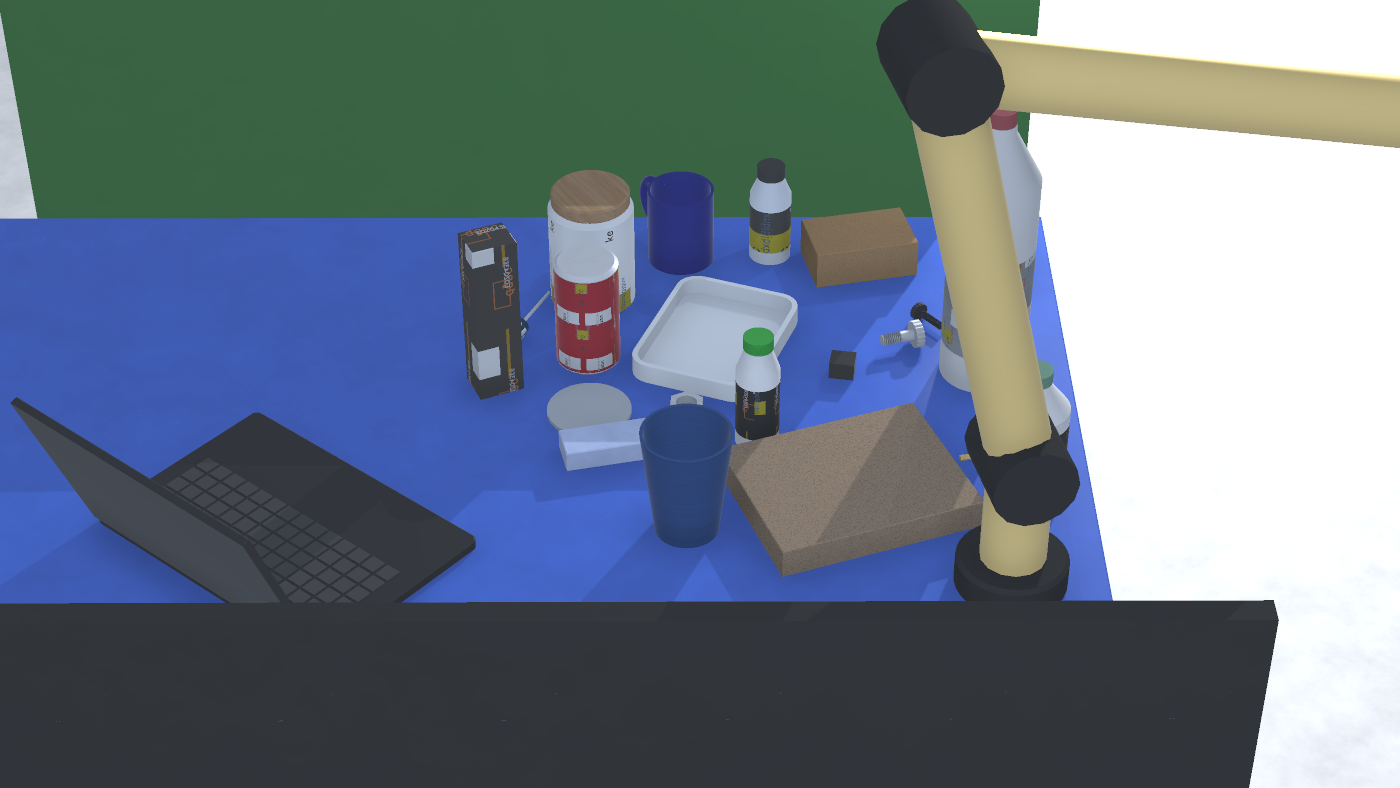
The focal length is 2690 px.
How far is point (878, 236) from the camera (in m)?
2.872
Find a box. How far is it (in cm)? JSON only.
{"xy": [859, 247], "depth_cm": 285.6}
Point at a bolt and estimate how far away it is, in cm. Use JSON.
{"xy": [906, 335], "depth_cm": 277.2}
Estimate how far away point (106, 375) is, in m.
2.748
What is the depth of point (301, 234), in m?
2.951
